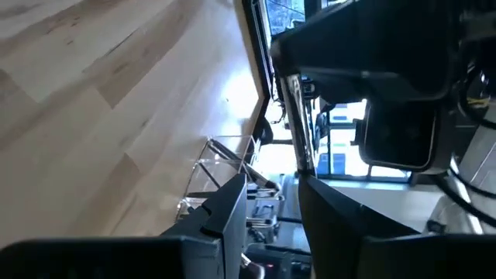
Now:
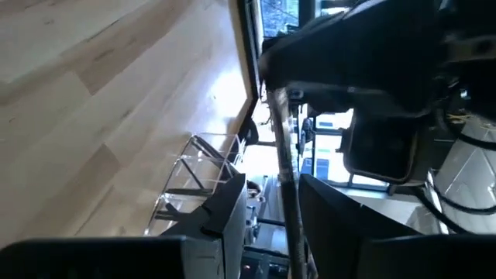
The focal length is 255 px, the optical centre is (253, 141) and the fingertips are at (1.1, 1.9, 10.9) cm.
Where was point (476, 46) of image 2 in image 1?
[493, 20]
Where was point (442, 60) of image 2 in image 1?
[459, 37]
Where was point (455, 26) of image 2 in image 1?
[468, 6]
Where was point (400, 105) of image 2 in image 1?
[416, 87]
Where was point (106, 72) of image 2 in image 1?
[124, 85]
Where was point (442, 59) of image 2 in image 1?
[460, 36]
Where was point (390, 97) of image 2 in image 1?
[406, 80]
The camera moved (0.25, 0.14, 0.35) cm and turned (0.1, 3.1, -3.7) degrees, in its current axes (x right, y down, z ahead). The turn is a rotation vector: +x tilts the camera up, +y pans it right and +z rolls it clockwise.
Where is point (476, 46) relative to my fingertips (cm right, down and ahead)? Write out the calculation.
Match in image 1: (493, 20)
Lens distortion: small
Corrected for the turn = (493, 20) rotated by (-0.1, -3.1, 3.7) degrees = (475, 41)
Parallax in y = 41 - 46 = -5 px, too small to triangulate
Estimated depth ≈ 11.0 cm
Right of the camera = (x - centre x) · depth / focal length = (476 - 253) · 11.0 / 255 = 9.6 cm
Down from the camera = (y - centre y) · depth / focal length = (46 - 141) · 11.0 / 255 = -4.1 cm
From the fingertips = (right, down, depth) - fingertips = (9.6, -4.1, 11.0) - (1.1, 1.9, 10.9) = (8.5, -6.0, 0.1) cm
Between the fingers? no
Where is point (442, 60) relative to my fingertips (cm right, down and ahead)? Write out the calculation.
Match in image 1: (459, 37)
Lens distortion: small
Corrected for the turn = (459, 37) rotated by (-0.1, -3.1, 3.7) degrees = (443, 54)
Parallax in y = 54 - 60 = -6 px, too small to triangulate
Estimated depth ≈ 11.3 cm
Right of the camera = (x - centre x) · depth / focal length = (442 - 253) · 11.3 / 255 = 8.4 cm
Down from the camera = (y - centre y) · depth / focal length = (60 - 141) · 11.3 / 255 = -3.6 cm
From the fingertips = (right, down, depth) - fingertips = (8.4, -3.6, 11.3) - (1.1, 1.9, 10.9) = (7.3, -5.5, 0.4) cm
Between the fingers? no
